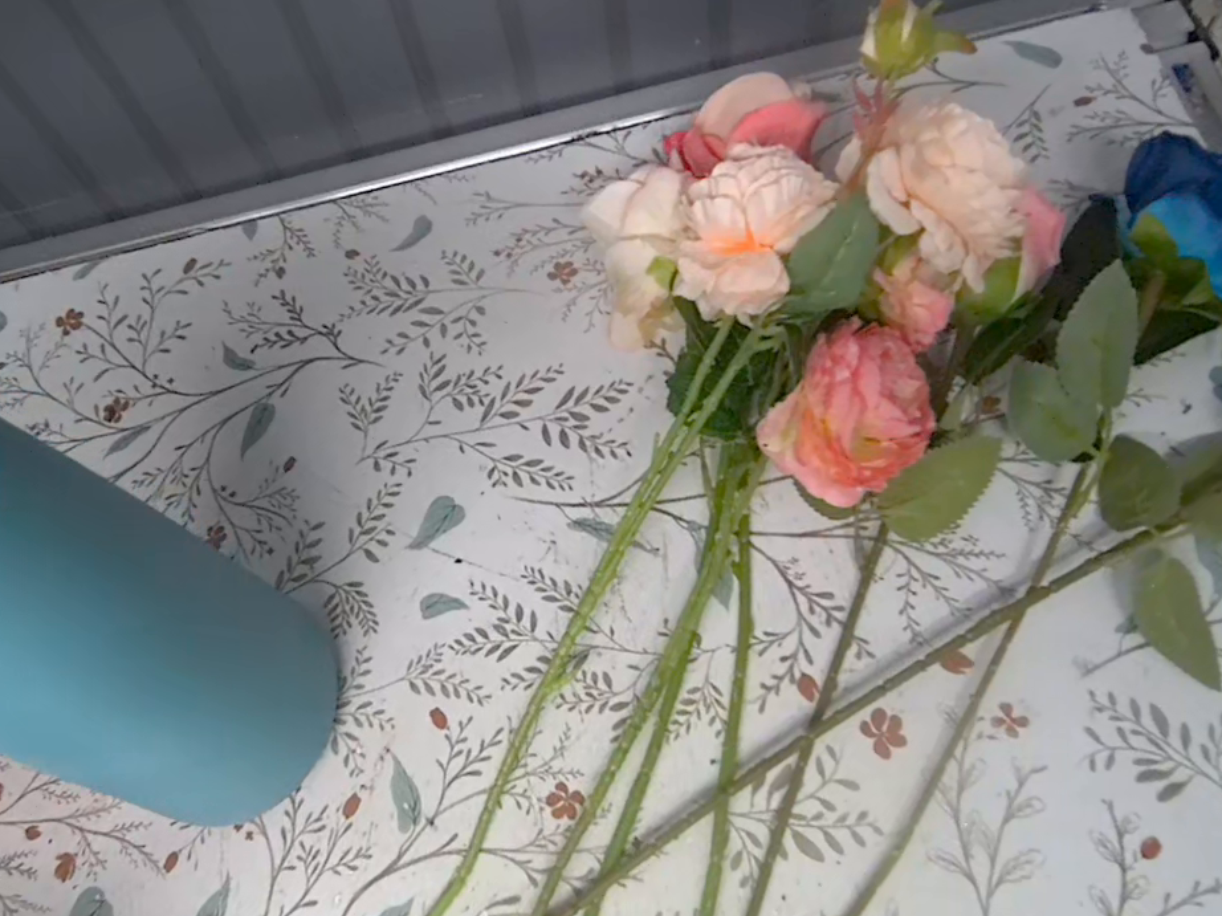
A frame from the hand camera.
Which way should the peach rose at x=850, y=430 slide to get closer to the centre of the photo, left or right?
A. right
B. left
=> B.
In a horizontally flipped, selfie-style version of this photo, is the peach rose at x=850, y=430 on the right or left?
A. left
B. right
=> A.
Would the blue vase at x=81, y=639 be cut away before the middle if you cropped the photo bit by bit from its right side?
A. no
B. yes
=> A.
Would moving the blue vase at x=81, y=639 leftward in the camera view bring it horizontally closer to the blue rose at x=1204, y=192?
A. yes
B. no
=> B.
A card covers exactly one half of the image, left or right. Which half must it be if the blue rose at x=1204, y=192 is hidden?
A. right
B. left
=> A.
